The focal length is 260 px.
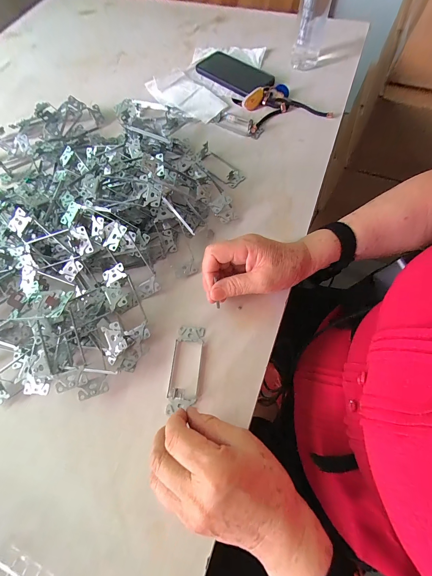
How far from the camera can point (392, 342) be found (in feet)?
0.703

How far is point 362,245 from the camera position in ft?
1.074

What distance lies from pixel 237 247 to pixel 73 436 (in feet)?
0.948

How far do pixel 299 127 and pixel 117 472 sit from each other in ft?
1.917

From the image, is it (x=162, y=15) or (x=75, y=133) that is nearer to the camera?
(x=75, y=133)

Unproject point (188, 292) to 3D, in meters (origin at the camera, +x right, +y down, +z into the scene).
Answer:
(-0.038, 0.007, 0.356)

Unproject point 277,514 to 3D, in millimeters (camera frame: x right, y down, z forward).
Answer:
(48, 175, 199)

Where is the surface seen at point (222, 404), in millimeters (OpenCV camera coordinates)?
(8, 138, 303)

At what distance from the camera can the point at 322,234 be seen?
12.70 inches

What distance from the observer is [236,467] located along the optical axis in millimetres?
202

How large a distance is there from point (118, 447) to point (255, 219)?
1.170 ft

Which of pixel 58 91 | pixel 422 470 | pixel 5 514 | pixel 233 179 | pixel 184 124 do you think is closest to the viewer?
pixel 422 470

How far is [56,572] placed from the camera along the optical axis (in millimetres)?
252

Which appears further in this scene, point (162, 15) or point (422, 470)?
point (162, 15)

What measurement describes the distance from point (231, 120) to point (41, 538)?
2.098ft

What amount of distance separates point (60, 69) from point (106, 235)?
52.5 centimetres

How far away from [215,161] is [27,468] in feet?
1.639

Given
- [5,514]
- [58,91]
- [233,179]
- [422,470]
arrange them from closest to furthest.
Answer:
[422,470]
[5,514]
[233,179]
[58,91]

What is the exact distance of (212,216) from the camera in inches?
15.40

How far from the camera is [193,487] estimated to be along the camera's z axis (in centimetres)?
19.8

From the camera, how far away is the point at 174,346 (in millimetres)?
330

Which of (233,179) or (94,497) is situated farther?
(233,179)

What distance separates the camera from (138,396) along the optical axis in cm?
30.9
